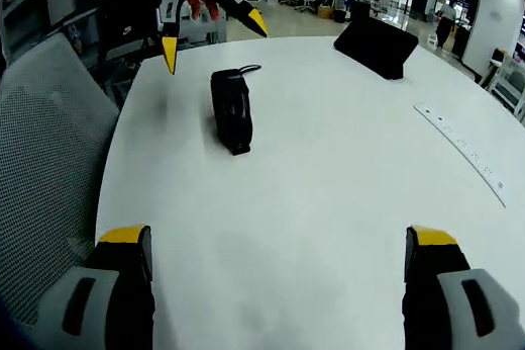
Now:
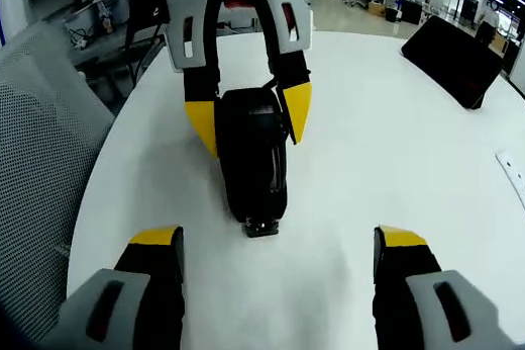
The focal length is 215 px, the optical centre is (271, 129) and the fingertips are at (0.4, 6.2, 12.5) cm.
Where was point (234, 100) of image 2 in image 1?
[218, 75]
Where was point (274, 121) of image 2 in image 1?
[241, 81]
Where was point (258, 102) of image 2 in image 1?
[232, 74]
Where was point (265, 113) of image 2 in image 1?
[236, 78]
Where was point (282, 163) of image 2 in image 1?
[247, 103]
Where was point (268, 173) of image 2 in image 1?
[241, 112]
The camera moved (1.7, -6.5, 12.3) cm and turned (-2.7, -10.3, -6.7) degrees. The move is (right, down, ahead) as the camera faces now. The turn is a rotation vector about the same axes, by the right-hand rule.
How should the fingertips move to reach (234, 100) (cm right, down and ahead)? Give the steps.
In image 1: (218, 75)
Lens distortion: too large to triangulate
Estimated depth ~ 14.0 cm
Right of the camera = (x - centre x) * depth / focal length = (234 - 271) * 14.0 / 215 = -2.4 cm
Down from the camera = (y - centre y) * depth / focal length = (100 - 129) * 14.0 / 215 = -1.9 cm
Offset = (right, down, depth) - fingertips = (-2.4, -1.9, 14.0) - (0.4, 6.2, 12.5) = (-2.8, -8.1, 1.5) cm
Would the fingertips close on that exact spot? no
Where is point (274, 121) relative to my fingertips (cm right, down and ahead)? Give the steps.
In image 1: (241, 81)
Lens distortion: small
Without the rotation = (241, 81) rotated by (2.7, 10.3, 6.7) degrees = (286, 70)
Disparity in y = 70 - 121 = -51 px
Pixels from centre = 70 - 129 = -59 px
Depth = (focal length * move down - pixels from centre * move ahead) / disparity = (215 * (-6.5) - (-59) * 12.3) / (-51) = (-1397.5 - (-725.7)) / (-51) = -671.8 / (-51) = 13.2 cm
Right of the camera = (x - centre x) * depth / focal length = (274 - 271) * 13.2 / 215 = 0.2 cm
Down from the camera = (y - centre y) * depth / focal length = (121 - 129) * 13.2 / 215 = -0.5 cm
Offset = (right, down, depth) - fingertips = (0.2, -0.5, 13.2) - (0.4, 6.2, 12.5) = (-0.2, -6.7, 0.7) cm
Would the fingertips close on that exact spot? no
